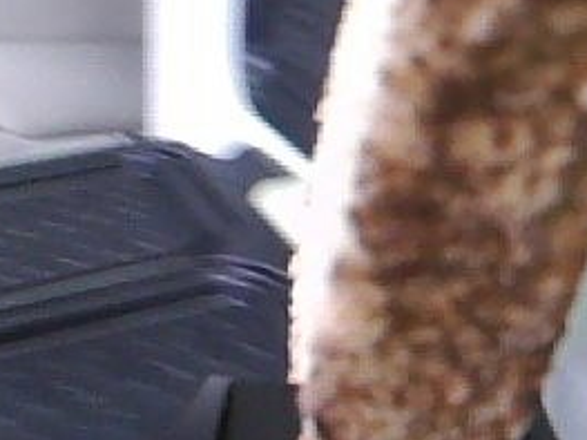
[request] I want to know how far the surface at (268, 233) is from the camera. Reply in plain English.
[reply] 15.4 inches or so.
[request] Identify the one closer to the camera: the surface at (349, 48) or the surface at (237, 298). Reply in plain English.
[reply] The surface at (349, 48), it seems.
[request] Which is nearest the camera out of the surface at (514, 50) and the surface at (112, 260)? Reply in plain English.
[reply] The surface at (514, 50) is the nearer one.
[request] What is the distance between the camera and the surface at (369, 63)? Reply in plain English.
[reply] 2.6 inches or so.
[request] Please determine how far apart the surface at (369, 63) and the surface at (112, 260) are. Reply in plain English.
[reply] The distance is about 12.7 inches.
